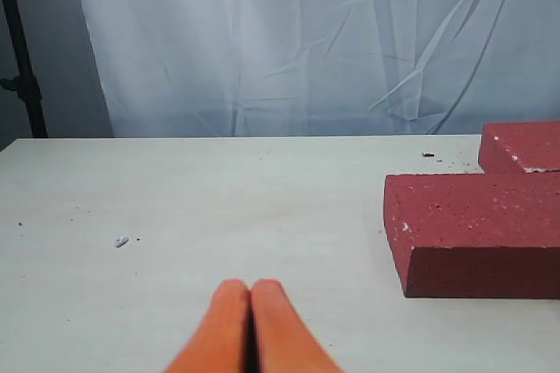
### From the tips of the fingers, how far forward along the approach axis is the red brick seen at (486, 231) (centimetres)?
~25.7 cm.

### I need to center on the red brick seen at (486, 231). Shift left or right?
Right.

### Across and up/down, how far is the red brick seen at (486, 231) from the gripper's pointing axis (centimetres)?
18.7 cm to the right; 10.0 cm down.

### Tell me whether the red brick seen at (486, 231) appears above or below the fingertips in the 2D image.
Above.

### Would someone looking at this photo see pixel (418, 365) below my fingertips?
Yes.

